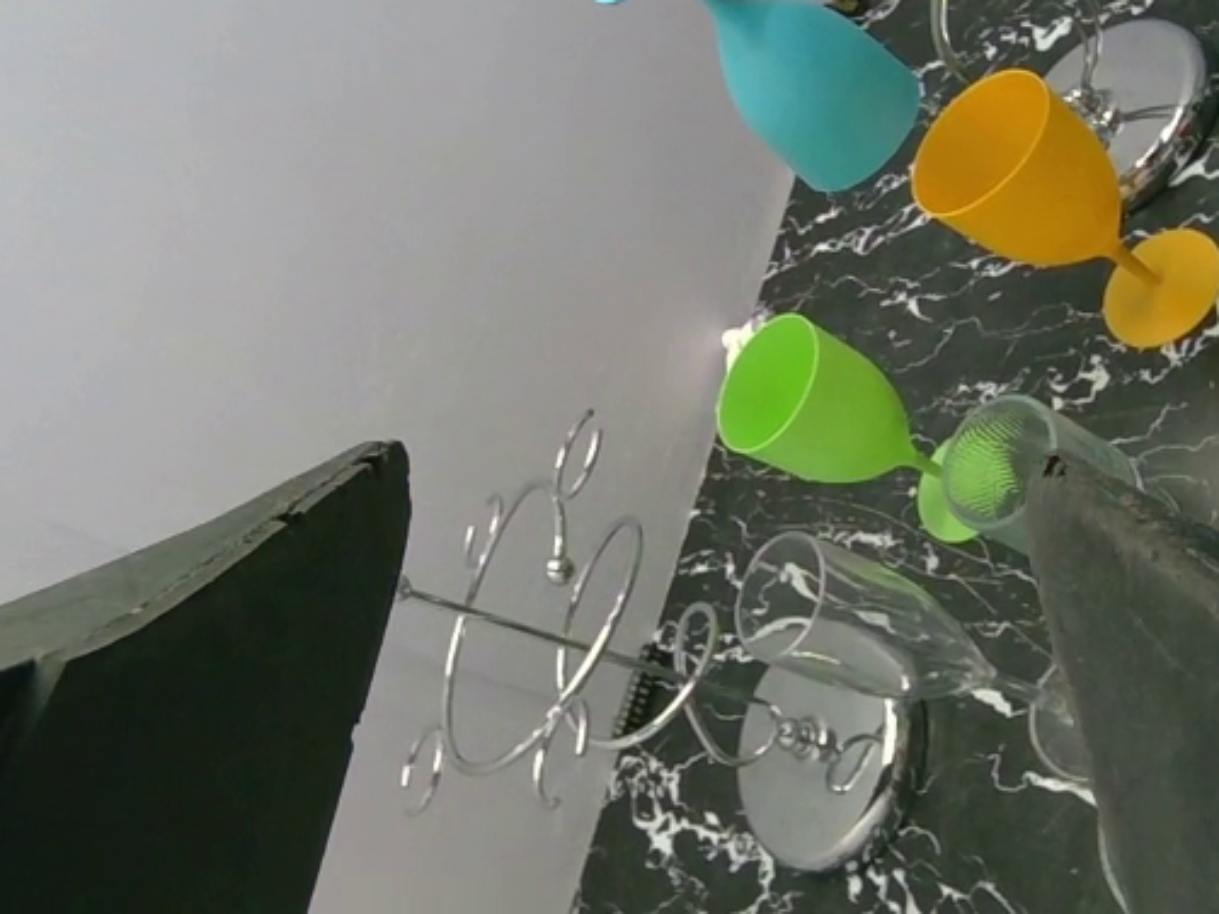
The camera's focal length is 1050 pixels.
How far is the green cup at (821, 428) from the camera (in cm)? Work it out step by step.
True size ≈ 7.4 cm
Endpoints: (798, 476), (858, 355)
Apparent size = √((858 − 798)² + (476 − 355)²) = 135 px
Distance from the camera = focal length × true size ÷ apparent size = 1050 × 7.4 ÷ 135 = 57.6 cm
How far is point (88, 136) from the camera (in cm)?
67.5
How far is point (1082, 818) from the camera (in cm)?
50.6
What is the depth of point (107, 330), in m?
0.671
